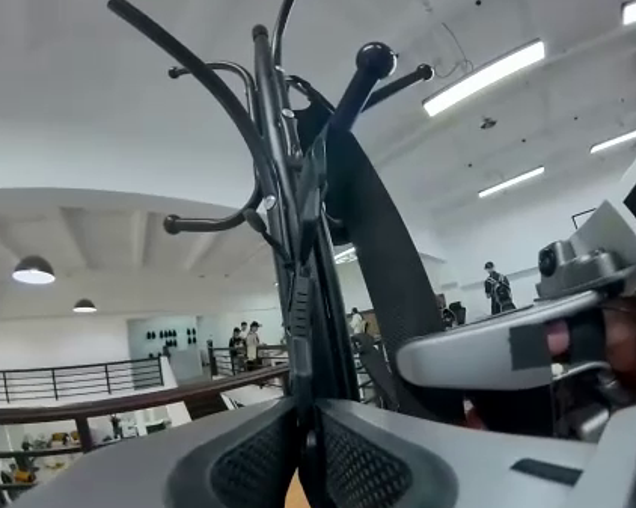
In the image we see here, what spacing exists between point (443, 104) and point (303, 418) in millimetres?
2423

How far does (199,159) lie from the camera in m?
1.530

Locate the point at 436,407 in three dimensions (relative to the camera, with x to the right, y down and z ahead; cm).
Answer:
(6.8, 8.3, 10.2)

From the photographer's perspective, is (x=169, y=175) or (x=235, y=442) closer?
(x=235, y=442)

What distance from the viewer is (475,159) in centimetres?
339.6

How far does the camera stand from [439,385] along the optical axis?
0.094m

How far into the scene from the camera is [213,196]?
147.9cm

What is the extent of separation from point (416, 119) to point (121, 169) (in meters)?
3.170

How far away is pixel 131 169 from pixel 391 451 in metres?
1.724

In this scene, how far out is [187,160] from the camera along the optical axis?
145.7 centimetres

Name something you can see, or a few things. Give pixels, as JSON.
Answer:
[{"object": "thin dark strap", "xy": [306, 341]}]

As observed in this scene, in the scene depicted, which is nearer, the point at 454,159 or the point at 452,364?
the point at 452,364

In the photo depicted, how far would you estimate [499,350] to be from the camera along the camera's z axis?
0.259ft

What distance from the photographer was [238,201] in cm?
161.7

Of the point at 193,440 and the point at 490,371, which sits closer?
the point at 193,440

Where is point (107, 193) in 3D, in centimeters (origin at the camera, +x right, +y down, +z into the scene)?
(-120.7, -39.6, 103.1)

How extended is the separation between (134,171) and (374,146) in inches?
113.18

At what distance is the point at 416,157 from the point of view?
332.9cm
